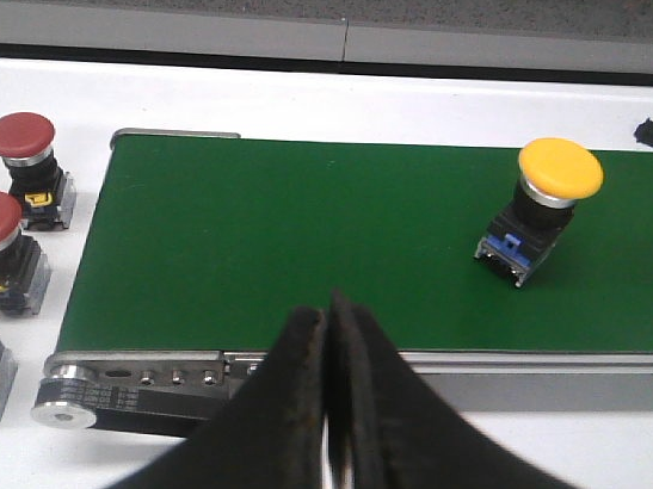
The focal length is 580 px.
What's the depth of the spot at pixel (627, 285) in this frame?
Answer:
32 centimeters
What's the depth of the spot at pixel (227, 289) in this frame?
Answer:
30 centimeters
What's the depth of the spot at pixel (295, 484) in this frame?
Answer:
6 centimeters
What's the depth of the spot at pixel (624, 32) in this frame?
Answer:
51 centimeters
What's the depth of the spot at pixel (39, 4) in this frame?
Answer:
47 centimeters
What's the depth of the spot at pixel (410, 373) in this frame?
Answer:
9 centimeters
